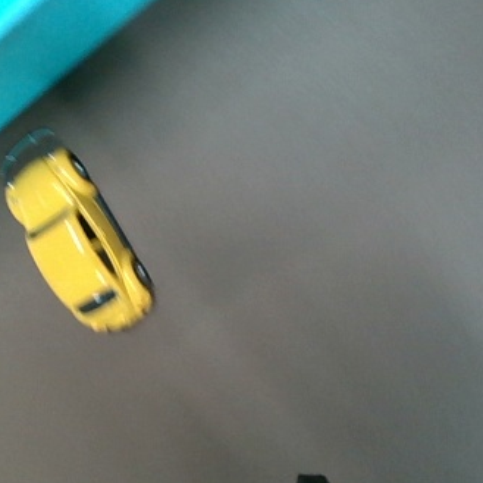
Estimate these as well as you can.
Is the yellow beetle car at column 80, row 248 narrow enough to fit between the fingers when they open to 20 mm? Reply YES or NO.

NO

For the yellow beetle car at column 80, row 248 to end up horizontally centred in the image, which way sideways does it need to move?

right

